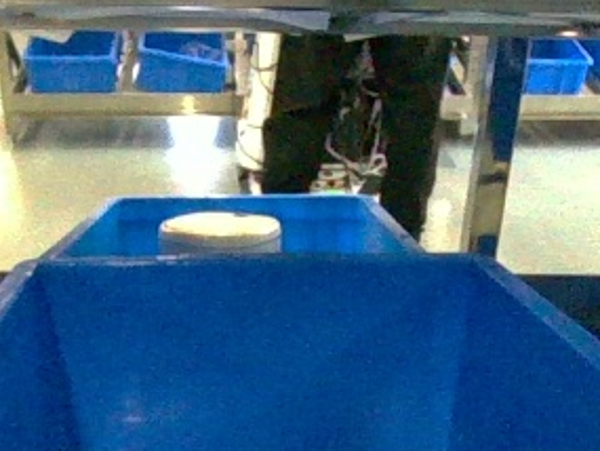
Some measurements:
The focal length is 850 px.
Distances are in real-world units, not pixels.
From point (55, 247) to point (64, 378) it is 0.156 m.
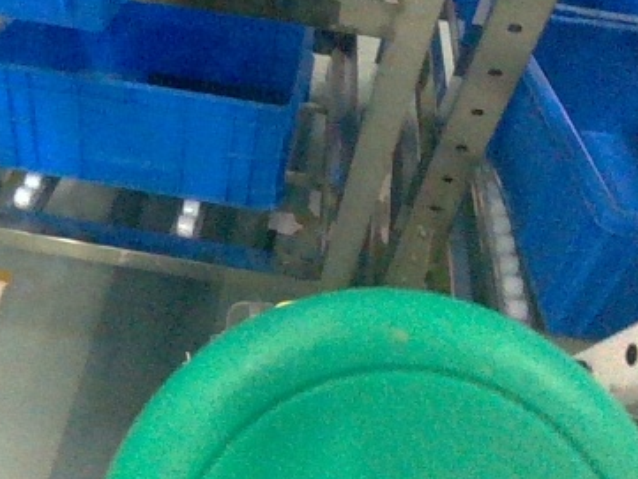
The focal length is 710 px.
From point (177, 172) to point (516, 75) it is 0.461 m.
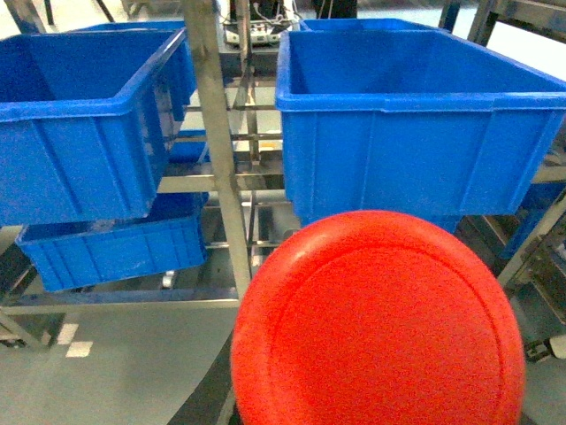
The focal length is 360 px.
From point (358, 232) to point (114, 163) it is 0.450 m.
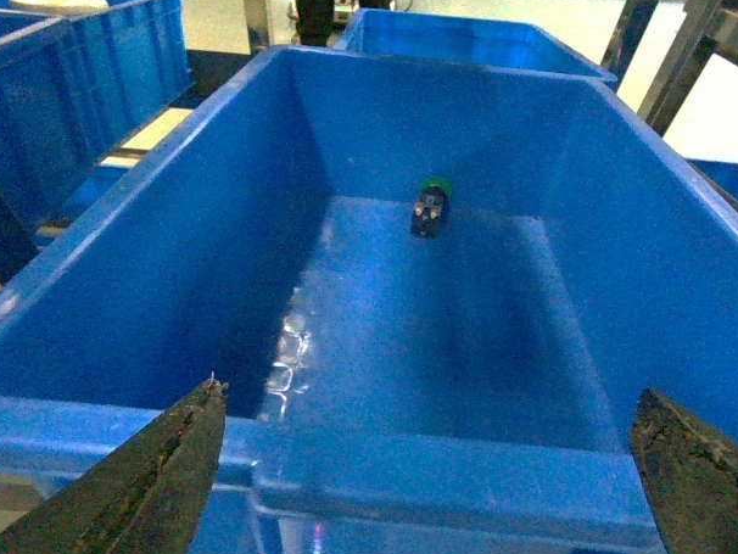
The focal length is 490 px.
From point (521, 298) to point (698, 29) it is 0.666 m.
